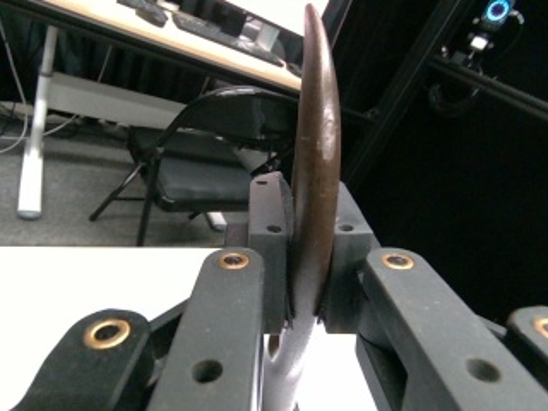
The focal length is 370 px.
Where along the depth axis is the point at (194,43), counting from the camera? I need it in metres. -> 1.101 metres, roughly.
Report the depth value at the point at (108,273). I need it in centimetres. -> 43.0 centimetres from the camera.
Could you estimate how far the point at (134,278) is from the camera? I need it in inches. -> 17.3 inches or so.
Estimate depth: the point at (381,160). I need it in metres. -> The camera is 1.445 metres from the point at (381,160).
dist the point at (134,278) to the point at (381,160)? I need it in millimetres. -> Close to 1190 millimetres.
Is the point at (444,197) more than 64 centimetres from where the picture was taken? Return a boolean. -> True
